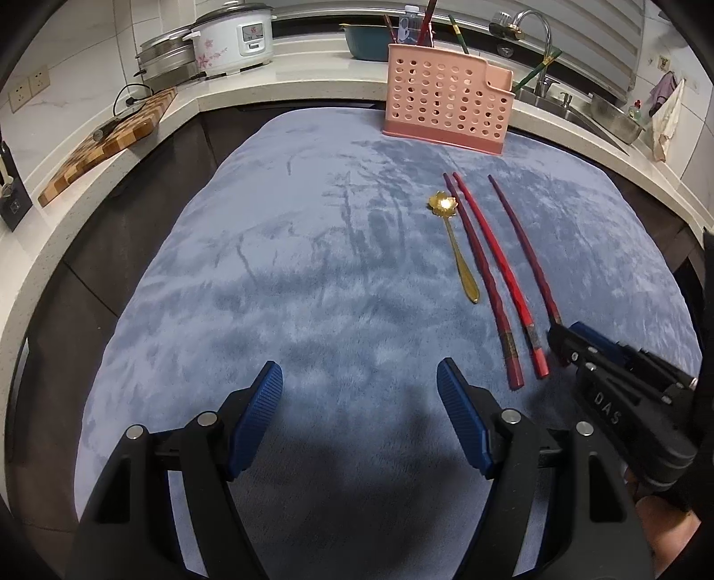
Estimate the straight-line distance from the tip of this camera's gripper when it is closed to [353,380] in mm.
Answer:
28

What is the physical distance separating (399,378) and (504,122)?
1.239 ft

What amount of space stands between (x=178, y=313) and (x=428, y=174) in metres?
0.28

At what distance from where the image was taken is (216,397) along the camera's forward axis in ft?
0.46

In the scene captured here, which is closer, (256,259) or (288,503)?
(288,503)

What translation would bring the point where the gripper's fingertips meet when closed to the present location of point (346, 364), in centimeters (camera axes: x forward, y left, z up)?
(2.8, 0.6, -0.9)

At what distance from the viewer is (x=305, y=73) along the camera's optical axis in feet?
1.47

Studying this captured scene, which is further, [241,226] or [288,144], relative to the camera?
[288,144]

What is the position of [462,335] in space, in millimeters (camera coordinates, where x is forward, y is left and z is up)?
(171, -69, -30)

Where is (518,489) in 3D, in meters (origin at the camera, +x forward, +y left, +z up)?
(0.045, -0.039, -0.049)

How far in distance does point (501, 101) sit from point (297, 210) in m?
0.33

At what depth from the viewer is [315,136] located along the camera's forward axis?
1.138ft

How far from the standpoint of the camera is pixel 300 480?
118mm

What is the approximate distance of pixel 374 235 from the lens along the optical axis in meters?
0.22

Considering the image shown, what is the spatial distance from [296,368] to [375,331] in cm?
5.4

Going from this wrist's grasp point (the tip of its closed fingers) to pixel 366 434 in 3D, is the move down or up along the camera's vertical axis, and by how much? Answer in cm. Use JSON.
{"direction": "down", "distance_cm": 4.4}

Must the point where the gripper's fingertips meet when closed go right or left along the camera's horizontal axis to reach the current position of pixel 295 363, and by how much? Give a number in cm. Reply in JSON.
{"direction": "left", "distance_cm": 3.7}

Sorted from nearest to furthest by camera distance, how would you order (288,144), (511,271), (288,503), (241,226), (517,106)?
(288,503)
(511,271)
(241,226)
(288,144)
(517,106)

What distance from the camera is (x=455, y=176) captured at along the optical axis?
0.927ft

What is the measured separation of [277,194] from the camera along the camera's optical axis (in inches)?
10.20

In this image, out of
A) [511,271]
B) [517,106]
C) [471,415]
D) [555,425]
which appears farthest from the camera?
[517,106]

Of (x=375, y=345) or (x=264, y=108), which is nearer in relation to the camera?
(x=375, y=345)

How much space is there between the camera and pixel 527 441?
0.06 m

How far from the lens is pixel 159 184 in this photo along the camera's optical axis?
0.40 meters

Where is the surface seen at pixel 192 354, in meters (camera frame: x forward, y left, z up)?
(0.157, 0.111, -0.043)

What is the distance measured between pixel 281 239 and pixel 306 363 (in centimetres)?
11.0

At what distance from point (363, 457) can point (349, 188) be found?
0.769 feet
